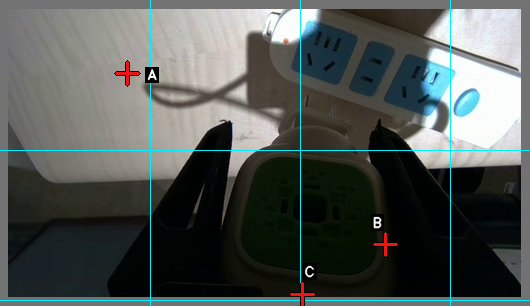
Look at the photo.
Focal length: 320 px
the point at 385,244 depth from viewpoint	3.1 inches
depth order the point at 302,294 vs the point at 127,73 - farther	the point at 127,73
